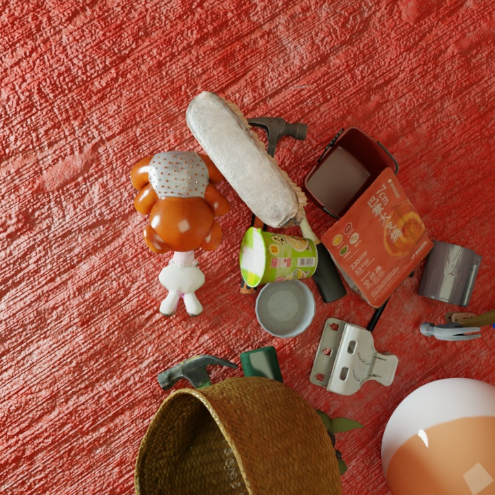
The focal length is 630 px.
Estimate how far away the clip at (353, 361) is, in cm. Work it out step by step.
Opposite edges: (316, 351), (395, 374)
Physical size across the line of sight ~ 14.6 cm
Size in the image = sqrt((395 - 316)**2 + (374 - 351)**2) = 82 px
Depth = focal length * physical size / size in the image = 630 * 14.6 / 82 = 112.2 cm
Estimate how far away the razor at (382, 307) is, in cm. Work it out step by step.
Opposite edges: (413, 270), (369, 331)
Physical size across the line of sight ~ 13.9 cm
Size in the image = sqrt((413 - 369)**2 + (331 - 270)**2) = 75 px
Depth = focal length * physical size / size in the image = 630 * 13.9 / 75 = 116.8 cm
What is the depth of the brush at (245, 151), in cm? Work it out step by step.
Opposite edges: (197, 94), (298, 225)
Physical size across the line of sight ~ 27.2 cm
Size in the image = sqrt((298 - 197)**2 + (225 - 94)**2) = 165 px
Depth = focal length * physical size / size in the image = 630 * 27.2 / 165 = 103.9 cm
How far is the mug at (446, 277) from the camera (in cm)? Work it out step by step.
Opposite edges: (459, 245), (442, 302)
Physical size across the line of sight ~ 11.0 cm
Size in the image = sqrt((459 - 442)**2 + (302 - 245)**2) = 59 px
Depth = focal length * physical size / size in the image = 630 * 11.0 / 59 = 117.5 cm
